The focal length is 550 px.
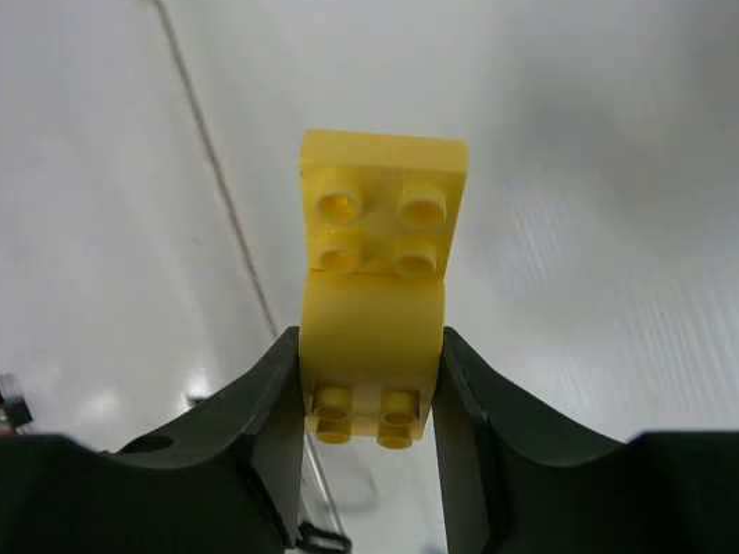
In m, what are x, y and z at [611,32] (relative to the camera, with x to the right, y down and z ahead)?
(0.096, -0.097, 0.210)

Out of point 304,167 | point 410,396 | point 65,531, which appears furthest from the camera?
point 410,396

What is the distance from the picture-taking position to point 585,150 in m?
0.229

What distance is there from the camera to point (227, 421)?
0.286ft

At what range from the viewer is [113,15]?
0.385m

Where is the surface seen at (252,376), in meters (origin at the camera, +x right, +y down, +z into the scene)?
(-0.023, 0.020, 0.109)

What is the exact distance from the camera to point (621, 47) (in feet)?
0.689

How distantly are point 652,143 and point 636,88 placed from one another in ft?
0.075

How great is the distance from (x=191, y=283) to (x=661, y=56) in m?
0.339

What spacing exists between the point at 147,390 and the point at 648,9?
18.68 inches

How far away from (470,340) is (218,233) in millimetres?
194

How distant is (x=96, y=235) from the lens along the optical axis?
0.479 m

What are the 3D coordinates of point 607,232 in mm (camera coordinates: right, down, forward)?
(103, -19, 233)

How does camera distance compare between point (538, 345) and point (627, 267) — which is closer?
point (627, 267)

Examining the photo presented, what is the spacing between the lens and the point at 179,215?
40.2 centimetres

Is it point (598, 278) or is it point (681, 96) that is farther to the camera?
point (598, 278)

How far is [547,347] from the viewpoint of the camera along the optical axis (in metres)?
0.265

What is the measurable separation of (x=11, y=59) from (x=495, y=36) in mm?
458

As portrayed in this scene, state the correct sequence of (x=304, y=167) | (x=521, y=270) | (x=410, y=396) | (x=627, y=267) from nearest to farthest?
(x=304, y=167), (x=410, y=396), (x=627, y=267), (x=521, y=270)

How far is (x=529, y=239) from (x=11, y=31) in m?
0.485

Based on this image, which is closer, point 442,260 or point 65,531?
point 65,531

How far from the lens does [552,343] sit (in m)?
0.263

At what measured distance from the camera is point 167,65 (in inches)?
14.40
